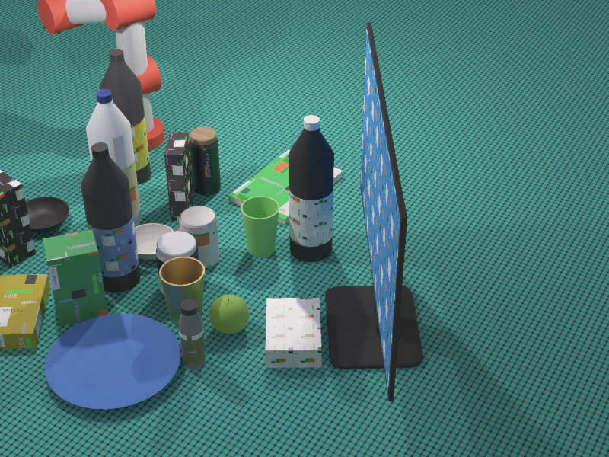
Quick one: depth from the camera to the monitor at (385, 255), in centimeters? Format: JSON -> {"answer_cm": 165}
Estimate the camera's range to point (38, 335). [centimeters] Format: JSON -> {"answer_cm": 194}
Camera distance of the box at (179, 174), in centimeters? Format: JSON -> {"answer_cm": 215}
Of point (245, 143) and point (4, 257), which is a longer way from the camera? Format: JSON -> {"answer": "point (245, 143)"}
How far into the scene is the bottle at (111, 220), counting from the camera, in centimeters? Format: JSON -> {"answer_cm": 193}
